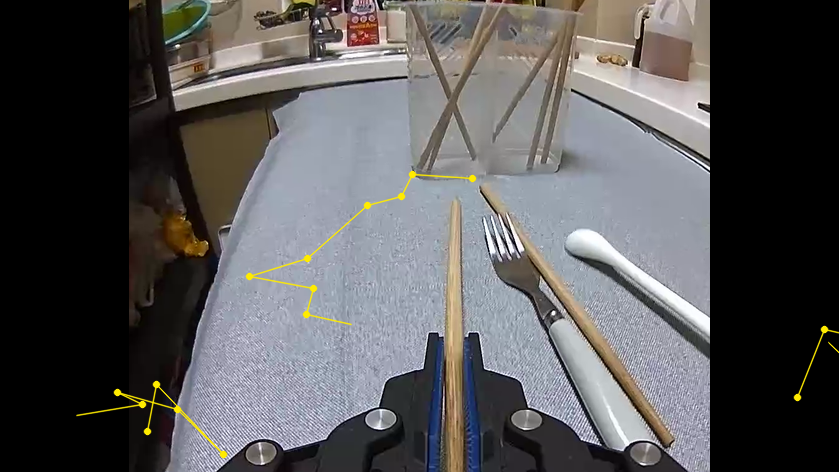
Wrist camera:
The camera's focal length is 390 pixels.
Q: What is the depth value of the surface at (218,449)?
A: approx. 12.9cm
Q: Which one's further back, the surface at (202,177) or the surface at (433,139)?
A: the surface at (202,177)
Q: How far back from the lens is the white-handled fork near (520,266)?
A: approx. 22.5cm
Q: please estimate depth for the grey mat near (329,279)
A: approx. 22.5cm
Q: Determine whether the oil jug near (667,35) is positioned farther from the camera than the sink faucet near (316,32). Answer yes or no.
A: no
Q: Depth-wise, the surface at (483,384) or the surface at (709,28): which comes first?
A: the surface at (483,384)
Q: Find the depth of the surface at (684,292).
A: approx. 19.6cm
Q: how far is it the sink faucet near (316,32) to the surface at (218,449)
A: approx. 115.9cm
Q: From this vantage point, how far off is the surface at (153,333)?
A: approx. 59.7cm
